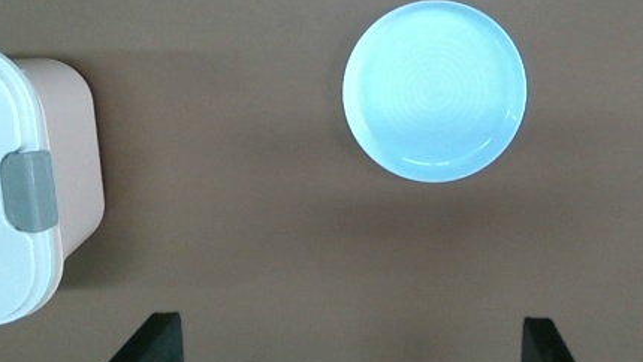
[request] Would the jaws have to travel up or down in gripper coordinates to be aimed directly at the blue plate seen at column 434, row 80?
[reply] up
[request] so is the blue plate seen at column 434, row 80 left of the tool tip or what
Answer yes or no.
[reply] no
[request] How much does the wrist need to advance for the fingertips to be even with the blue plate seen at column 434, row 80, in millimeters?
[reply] 438 millimeters
